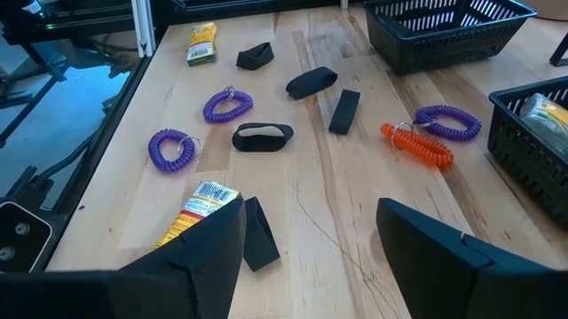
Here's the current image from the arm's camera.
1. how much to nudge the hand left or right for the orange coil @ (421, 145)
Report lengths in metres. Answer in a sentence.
The left-right offset of the orange coil @ (421, 145) with respect to the end effector is 0.103 meters right.
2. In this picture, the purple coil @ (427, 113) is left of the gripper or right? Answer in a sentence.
With the gripper as reference, the purple coil @ (427, 113) sits to the right.
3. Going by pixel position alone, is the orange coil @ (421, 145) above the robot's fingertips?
Yes.
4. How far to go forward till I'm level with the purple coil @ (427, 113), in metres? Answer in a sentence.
The remaining forward travel before the fingers are even with the purple coil @ (427, 113) is 0.184 meters.
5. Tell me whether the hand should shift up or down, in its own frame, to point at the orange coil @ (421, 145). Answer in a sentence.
In gripper coordinates, the vertical direction toward the orange coil @ (421, 145) is down.
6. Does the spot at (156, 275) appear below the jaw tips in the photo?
Yes.
